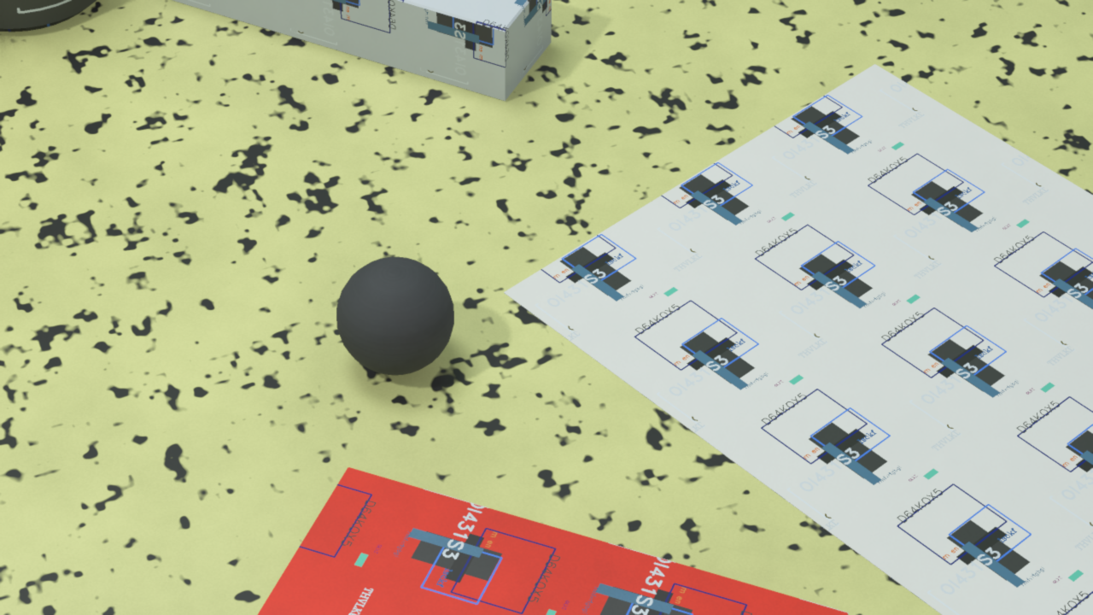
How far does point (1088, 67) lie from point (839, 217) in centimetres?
14.8

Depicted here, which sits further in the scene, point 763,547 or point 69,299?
point 69,299

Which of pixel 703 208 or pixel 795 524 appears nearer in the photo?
pixel 795 524

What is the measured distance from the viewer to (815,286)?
1015 mm

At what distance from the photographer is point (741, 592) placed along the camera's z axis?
875mm

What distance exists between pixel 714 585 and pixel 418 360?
14.8 centimetres

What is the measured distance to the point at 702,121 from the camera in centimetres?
108.9

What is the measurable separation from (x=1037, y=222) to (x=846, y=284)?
86mm

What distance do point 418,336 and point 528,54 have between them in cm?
19.5

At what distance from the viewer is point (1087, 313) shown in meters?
1.006

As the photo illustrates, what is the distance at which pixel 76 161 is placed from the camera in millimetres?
1066

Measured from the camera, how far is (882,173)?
1065 mm

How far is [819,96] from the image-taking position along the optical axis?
3.614ft

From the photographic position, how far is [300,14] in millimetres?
1116

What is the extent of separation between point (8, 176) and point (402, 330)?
20.4 centimetres

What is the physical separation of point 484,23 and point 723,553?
0.882 ft

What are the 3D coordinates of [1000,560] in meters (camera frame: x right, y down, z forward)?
(0.155, 0.086, 0.914)

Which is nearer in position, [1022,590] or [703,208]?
[1022,590]

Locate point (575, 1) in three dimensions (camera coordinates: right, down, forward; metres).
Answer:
(0.012, -0.131, 1.149)

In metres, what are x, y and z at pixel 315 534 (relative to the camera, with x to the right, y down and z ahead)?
(-0.077, 0.076, 0.892)

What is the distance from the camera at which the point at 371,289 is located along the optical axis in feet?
3.122
